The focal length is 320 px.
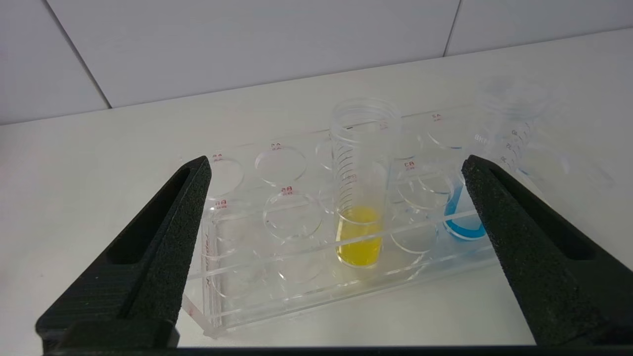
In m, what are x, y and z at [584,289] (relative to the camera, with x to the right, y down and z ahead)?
(0.055, 0.023, 0.064)

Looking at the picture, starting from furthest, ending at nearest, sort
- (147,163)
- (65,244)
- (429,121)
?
(429,121) > (147,163) > (65,244)

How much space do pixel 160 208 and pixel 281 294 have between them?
14.3cm

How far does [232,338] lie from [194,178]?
140 millimetres

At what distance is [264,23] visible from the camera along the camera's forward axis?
31.8 cm

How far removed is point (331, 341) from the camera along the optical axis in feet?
0.64

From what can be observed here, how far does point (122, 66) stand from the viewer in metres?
0.32

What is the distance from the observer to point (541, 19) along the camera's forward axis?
0.39 metres

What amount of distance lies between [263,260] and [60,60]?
0.27 meters

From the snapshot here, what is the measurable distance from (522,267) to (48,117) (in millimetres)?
429

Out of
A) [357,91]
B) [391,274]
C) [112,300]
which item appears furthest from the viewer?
[357,91]

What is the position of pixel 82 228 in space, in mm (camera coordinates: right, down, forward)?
(-182, 41, 250)

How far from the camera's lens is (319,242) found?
0.24 meters

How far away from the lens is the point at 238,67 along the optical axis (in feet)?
1.14

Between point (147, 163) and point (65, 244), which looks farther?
point (147, 163)

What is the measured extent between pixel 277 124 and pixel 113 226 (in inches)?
6.63

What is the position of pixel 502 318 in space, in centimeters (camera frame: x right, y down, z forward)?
(12.1, 9.2, 20.3)

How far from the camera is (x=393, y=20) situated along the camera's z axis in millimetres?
348

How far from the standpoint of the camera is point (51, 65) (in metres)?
0.30

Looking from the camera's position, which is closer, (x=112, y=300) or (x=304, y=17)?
(x=112, y=300)

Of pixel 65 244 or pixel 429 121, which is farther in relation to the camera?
pixel 429 121

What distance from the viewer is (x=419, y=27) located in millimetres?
362

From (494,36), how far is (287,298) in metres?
0.40
